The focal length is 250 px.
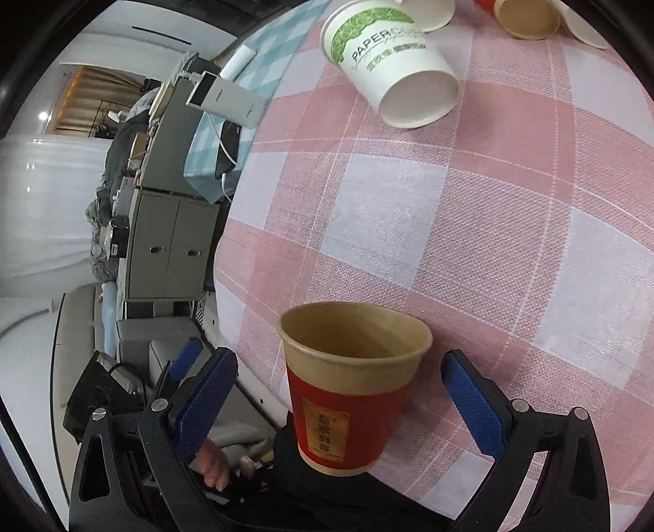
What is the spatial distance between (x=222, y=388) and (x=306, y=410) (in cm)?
3.8

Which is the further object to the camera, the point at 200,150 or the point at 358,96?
the point at 200,150

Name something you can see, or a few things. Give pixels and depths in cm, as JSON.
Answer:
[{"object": "red cup", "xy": [353, 388], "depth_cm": 8.9}]

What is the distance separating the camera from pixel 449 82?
0.308 ft

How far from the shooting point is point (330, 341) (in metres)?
0.143

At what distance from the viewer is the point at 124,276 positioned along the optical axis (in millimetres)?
740

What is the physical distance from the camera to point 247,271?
0.241 metres

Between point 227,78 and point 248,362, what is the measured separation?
31.59 inches

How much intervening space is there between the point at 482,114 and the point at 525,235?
81 millimetres

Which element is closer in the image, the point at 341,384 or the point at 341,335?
the point at 341,384

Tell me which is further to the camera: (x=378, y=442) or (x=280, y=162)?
(x=280, y=162)

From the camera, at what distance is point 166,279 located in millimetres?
882

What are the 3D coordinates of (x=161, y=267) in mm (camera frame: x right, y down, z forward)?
(-724, -59, 847)

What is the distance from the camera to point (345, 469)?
10.8cm

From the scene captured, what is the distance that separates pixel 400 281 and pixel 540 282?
8.3 cm

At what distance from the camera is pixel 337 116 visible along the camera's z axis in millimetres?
178

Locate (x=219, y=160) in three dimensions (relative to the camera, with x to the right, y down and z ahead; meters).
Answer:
(-0.265, -0.271, 0.473)

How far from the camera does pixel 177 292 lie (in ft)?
3.114
